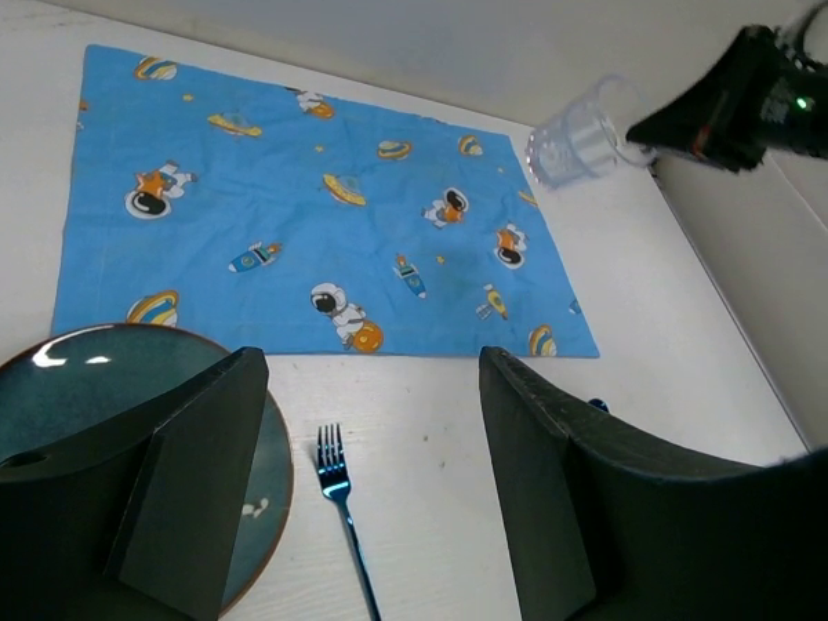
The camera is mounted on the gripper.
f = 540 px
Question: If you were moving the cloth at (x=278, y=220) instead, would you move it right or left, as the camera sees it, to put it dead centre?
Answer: right

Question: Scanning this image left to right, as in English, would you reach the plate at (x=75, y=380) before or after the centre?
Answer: before

